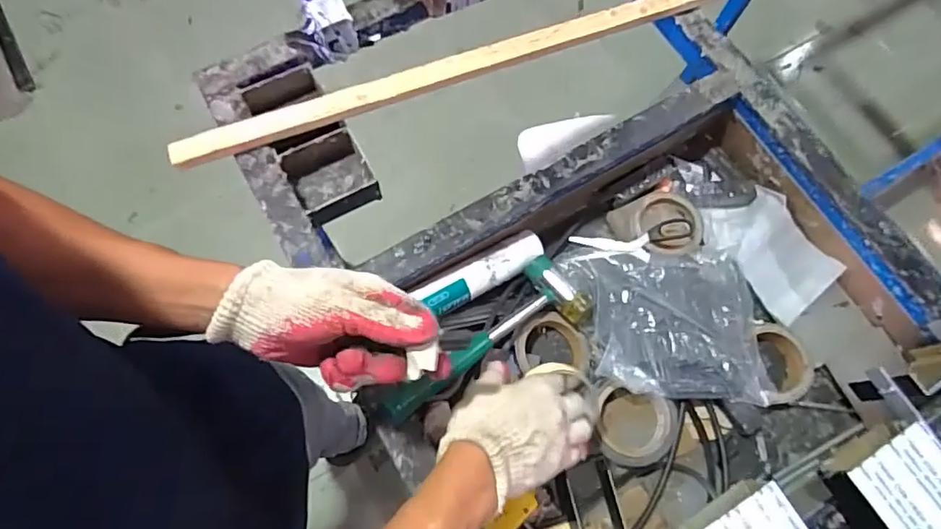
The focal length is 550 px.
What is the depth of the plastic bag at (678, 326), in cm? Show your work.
Edges: (561, 256), (769, 403)
True size parallel to the image plane ≈ 31.8 cm
Size in pixels = √((769 - 561)² + (403 - 256)²) = 255 px
Depth = focal length · true size / size in pixels = 550 · 31.8 / 255 = 68.6 cm
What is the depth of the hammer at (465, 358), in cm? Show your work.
Edges: (373, 416), (564, 280)
True size parallel to the image plane ≈ 27.1 cm
Size in pixels = √((564 - 373)² + (416 - 280)²) = 234 px
Depth = focal length · true size / size in pixels = 550 · 27.1 / 234 = 63.7 cm
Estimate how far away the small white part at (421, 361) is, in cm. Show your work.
Edges: (437, 341), (406, 379)
True size parallel to the image plane ≈ 3.5 cm
Size in pixels = √((437 - 406)² + (379 - 341)²) = 49 px
Depth = focal length · true size / size in pixels = 550 · 3.5 / 49 = 39.3 cm
